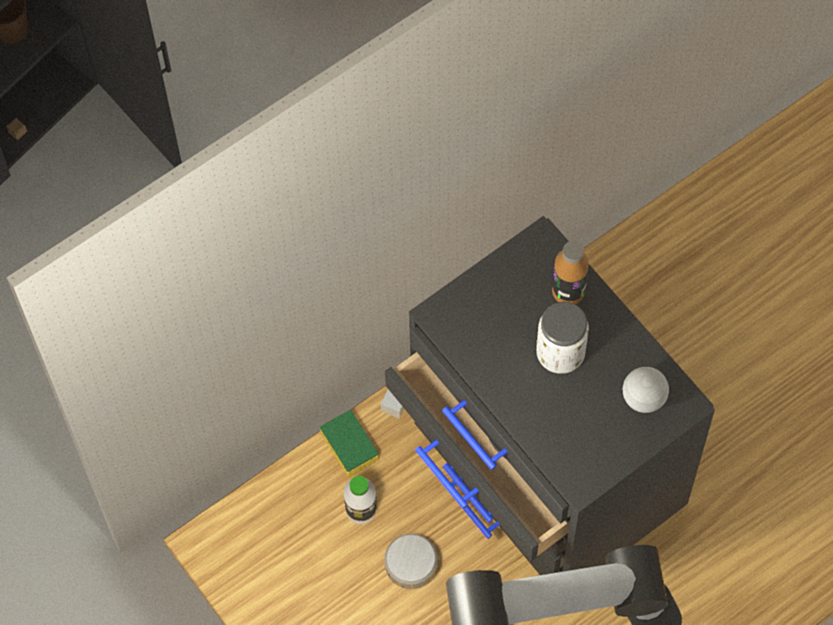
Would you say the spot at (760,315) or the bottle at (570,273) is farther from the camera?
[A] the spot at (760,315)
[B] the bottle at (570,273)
A
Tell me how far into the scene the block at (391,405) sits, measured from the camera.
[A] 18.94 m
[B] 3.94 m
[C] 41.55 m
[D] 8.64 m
B
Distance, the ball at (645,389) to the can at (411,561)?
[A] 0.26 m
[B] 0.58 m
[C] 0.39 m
B
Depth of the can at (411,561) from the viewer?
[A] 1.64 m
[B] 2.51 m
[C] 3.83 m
C
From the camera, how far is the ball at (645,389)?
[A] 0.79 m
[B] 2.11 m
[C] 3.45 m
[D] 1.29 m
C
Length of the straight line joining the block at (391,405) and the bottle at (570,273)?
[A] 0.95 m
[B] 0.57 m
B
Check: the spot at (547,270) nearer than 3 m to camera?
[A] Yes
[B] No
B
